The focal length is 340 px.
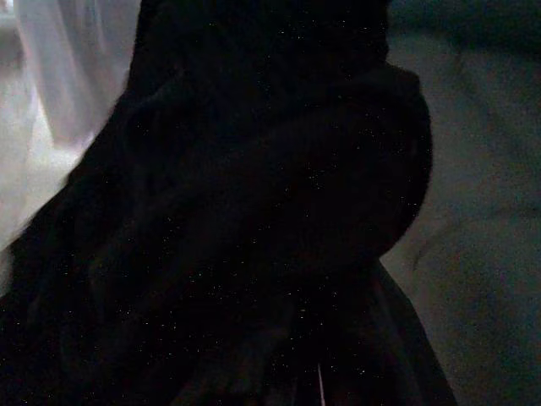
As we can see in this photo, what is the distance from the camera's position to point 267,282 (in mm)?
60

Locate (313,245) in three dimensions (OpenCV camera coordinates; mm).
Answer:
(8, 8, 62)

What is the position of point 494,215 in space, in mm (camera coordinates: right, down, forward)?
(300, 22, 458)

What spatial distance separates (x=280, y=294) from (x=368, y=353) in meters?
0.02

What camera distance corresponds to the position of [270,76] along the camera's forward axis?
6.8 centimetres

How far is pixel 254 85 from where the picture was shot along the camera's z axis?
69 mm

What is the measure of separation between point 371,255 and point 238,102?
40 mm

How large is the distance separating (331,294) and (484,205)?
50.0 cm

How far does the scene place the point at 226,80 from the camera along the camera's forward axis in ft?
0.24

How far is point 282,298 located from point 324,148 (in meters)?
0.03

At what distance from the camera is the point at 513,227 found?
0.44 m

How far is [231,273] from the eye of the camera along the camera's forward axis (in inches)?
2.37

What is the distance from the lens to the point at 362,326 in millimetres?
60

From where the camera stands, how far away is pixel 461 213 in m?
0.48

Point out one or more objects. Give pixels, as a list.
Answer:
- black garment (254, 220)
